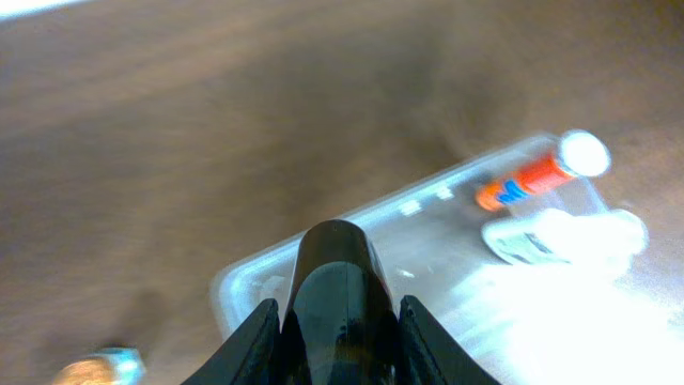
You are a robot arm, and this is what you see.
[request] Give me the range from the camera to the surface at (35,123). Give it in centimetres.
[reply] 37.1 cm
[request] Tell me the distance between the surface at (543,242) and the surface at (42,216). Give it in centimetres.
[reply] 48.3 cm
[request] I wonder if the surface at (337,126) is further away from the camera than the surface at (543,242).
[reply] yes
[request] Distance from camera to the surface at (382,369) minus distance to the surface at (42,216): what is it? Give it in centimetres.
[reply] -27.2 cm
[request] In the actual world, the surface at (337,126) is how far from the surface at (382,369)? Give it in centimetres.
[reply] 35.0 cm
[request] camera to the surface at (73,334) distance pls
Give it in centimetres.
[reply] 32.3 cm
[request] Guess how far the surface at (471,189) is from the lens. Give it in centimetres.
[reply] 40.1 cm
